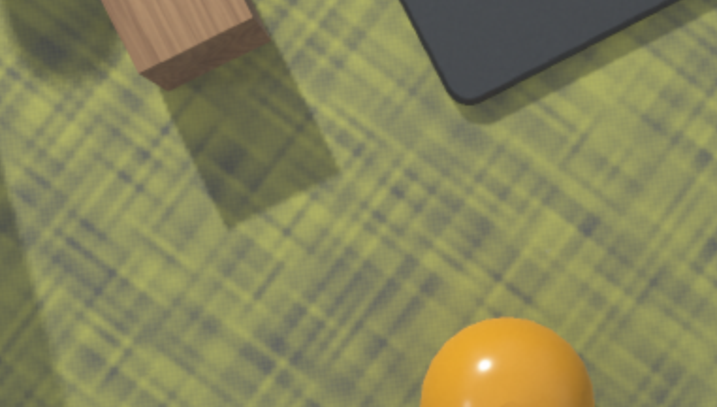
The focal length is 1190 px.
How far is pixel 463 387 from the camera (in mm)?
399

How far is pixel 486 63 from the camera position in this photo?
44.8 cm

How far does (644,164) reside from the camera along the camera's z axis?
0.450m

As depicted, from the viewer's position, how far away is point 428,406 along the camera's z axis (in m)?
0.411

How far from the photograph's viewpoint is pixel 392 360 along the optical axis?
0.454 meters

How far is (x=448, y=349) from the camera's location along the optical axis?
413mm

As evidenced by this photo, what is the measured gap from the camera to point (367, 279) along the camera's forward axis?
0.456 meters

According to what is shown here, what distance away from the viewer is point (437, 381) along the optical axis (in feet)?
1.340
